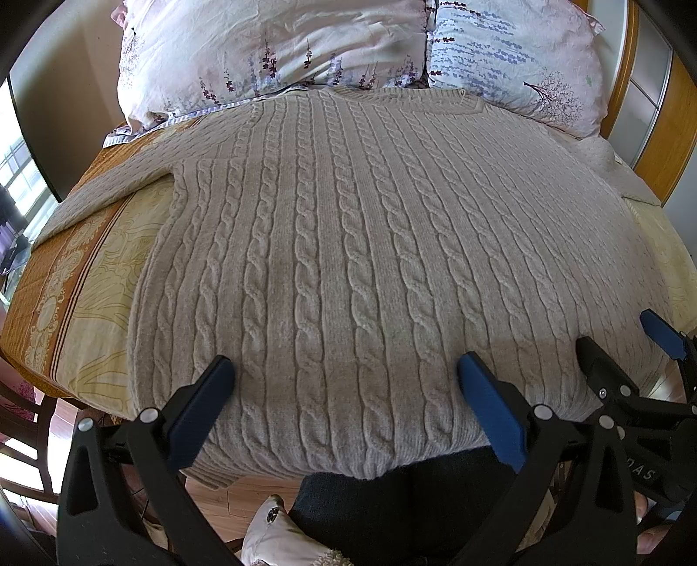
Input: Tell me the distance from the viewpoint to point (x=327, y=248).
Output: The estimated depth of point (x=327, y=248) from the camera is 5.8 in.
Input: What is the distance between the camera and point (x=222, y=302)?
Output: Point (x=222, y=302) appears at a camera distance of 5.0 in.
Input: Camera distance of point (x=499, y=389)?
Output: The photo places point (x=499, y=389) at a depth of 3.1 in.
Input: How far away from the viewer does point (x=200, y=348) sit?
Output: The camera is separated from point (x=200, y=348) by 4.5 in.
